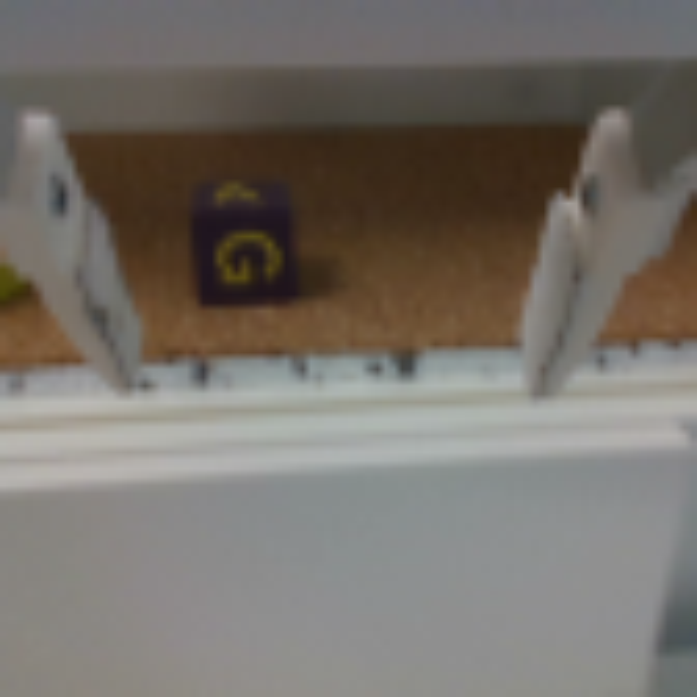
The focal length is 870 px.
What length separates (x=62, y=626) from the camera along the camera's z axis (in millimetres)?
257

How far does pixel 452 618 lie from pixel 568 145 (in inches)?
12.90

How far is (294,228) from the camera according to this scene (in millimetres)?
297

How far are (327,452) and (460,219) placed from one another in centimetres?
17.5

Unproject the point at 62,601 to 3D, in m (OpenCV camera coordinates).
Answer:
(-0.085, 0.073, 0.253)

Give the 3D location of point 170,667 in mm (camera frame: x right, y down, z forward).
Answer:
(-57, 98, 269)

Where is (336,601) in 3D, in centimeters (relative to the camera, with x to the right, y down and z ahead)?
(-0.6, 7.7, 26.6)

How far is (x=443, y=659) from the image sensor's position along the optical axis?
0.926 ft

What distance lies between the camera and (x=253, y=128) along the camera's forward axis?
1.787 feet

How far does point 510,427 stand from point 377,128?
32.3 cm

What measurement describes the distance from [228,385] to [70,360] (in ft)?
0.161

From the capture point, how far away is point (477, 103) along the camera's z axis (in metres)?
0.569

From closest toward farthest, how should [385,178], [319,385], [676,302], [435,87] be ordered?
[319,385] → [676,302] → [385,178] → [435,87]

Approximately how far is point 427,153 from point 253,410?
10.56 inches

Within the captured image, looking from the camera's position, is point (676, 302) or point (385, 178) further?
point (385, 178)

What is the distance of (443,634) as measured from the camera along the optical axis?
277 millimetres

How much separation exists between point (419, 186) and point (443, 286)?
0.412 feet

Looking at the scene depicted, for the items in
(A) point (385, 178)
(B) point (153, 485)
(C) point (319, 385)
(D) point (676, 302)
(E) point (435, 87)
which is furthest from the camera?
(E) point (435, 87)

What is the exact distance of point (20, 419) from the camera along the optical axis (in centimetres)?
26.5

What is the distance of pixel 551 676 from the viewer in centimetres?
29.1

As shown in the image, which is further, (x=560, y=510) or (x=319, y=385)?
(x=319, y=385)

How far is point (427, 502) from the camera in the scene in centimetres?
25.6

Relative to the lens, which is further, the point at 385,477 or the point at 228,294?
the point at 228,294
